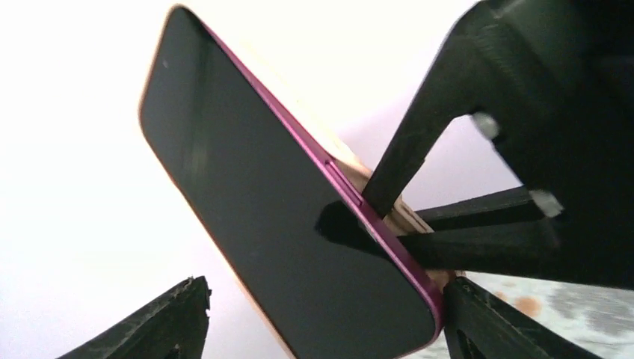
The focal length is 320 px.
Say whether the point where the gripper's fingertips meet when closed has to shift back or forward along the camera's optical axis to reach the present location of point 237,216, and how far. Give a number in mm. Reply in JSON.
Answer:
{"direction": "forward", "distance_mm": 29}

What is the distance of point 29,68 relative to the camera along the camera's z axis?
0.321m

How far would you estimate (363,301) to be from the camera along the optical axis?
4.09 inches

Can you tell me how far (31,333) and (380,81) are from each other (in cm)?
53.9

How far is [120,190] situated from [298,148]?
0.353 meters

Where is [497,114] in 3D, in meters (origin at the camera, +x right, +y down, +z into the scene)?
(0.034, -0.012, 0.061)

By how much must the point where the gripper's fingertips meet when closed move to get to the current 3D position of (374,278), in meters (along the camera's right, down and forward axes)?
(0.016, -0.004, 0.004)

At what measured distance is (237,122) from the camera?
0.366ft

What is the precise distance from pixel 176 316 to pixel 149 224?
36.7cm

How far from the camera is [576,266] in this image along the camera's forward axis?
0.221ft

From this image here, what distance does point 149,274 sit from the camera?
16.12 inches

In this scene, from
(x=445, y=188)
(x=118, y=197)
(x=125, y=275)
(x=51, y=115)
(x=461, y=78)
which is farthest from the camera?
(x=445, y=188)

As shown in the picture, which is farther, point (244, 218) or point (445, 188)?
point (445, 188)

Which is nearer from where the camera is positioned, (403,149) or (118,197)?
(403,149)

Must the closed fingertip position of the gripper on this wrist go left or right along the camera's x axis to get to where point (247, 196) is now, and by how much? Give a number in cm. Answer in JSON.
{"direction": "left", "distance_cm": 2.8}

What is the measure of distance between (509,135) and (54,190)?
17.14 inches

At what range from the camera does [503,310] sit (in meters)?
0.067

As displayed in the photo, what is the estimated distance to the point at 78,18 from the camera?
327 millimetres

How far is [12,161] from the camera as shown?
1.085 ft

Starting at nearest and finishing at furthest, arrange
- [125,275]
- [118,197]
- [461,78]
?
[461,78] < [118,197] < [125,275]

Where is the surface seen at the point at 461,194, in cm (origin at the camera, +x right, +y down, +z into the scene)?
(24.6, 2.7, 55.4)

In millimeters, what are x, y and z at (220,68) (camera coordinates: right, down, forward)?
(-33, -37, 109)

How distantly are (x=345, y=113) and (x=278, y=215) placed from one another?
0.352m

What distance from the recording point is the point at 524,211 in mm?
97

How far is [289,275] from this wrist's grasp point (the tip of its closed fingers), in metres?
0.026

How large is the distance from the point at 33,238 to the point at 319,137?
1.339ft
